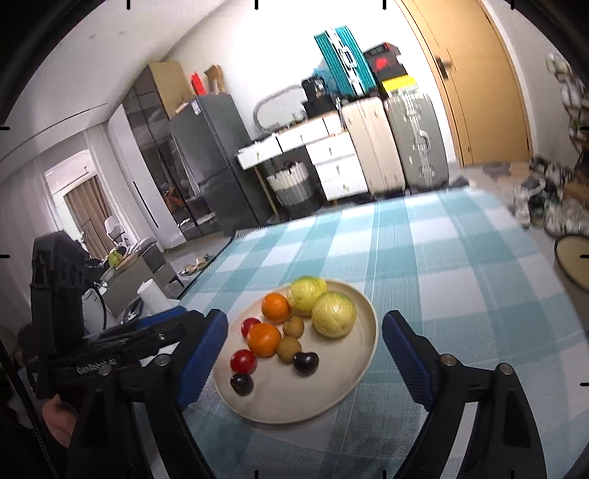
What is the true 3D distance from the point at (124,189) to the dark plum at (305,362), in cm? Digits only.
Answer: 418
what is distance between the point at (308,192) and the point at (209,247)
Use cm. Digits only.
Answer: 140
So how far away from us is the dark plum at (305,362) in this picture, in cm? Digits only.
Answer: 21
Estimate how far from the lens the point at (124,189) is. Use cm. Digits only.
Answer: 279
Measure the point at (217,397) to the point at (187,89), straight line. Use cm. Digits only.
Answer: 322
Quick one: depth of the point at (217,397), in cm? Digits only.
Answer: 23
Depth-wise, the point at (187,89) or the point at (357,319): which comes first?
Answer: point at (357,319)
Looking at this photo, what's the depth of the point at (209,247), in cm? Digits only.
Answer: 253
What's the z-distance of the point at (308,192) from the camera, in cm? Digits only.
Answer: 192
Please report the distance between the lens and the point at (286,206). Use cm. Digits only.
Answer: 204
